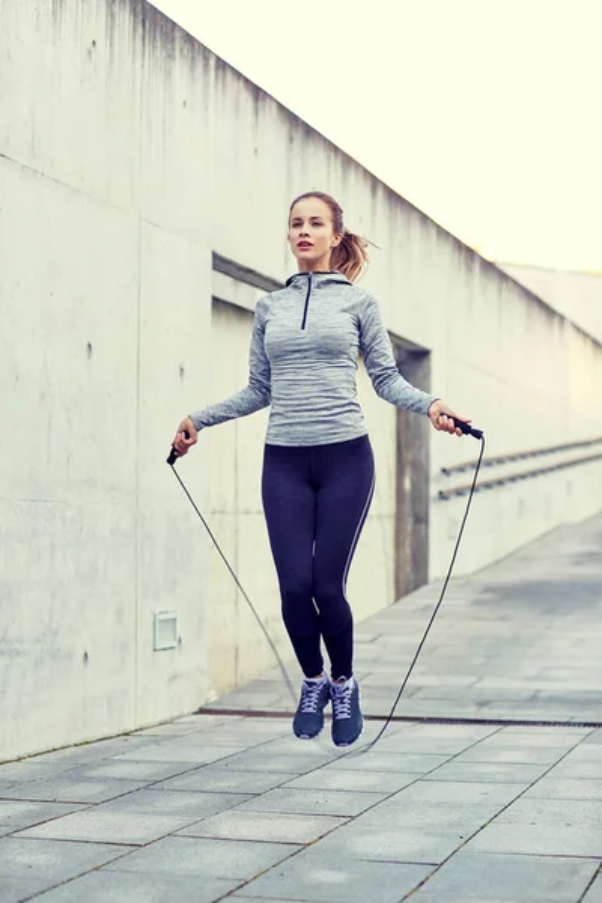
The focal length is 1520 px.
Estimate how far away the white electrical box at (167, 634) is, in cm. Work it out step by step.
Edges: (166, 611), (166, 650)
Real size ≈ 23.1 cm
Size in the image = 650 - 611 = 39 px
Depth = focal length · real size / size in the image = 1520 · 23.1 / 39 = 900.3 cm
